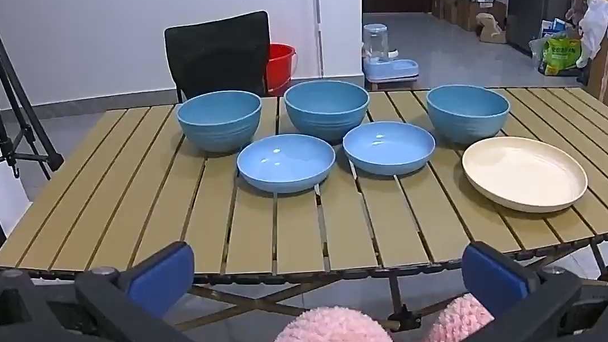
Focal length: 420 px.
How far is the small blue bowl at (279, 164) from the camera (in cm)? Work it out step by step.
True span ≈ 14.2 cm
Edge pixels: (237, 163), (334, 163)
Apparent span = 334 − 237 = 97 px
Distance = focal length × true span ÷ apparent span = 420 × 14.2 ÷ 97 = 61.5 cm
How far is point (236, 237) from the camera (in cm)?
49.9
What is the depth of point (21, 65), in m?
1.965
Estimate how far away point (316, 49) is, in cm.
213.5
